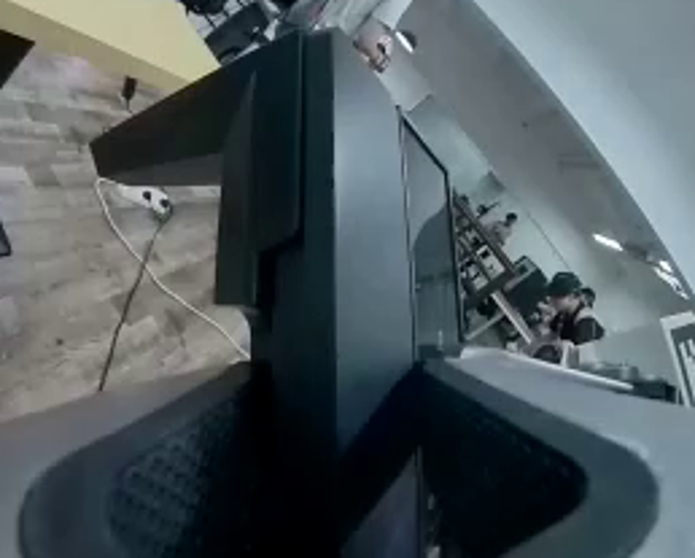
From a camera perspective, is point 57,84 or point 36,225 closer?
point 36,225

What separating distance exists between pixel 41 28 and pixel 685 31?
4198 mm

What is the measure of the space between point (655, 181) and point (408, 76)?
4172 millimetres

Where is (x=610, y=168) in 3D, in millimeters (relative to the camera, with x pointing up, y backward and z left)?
(847, -3102, -2292)

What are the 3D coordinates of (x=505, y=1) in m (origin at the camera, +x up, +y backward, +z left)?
(2.261, -2.765, -1.379)

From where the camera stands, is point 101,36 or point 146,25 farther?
point 146,25

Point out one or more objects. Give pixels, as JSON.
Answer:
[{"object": "telephone", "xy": [313, 254]}]

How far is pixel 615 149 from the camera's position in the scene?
3.03 meters

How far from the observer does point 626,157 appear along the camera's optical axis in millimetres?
3031

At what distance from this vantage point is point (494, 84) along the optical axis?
5.35 m

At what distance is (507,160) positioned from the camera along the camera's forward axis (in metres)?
5.79

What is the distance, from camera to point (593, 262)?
240.27 inches

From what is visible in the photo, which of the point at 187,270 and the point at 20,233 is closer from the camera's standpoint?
the point at 20,233

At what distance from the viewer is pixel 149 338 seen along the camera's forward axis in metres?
1.19

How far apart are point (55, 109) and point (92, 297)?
2.572 feet

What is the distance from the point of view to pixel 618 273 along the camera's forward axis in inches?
239.89

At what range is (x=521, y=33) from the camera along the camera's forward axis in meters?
2.84

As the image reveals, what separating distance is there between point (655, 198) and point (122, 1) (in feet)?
13.33
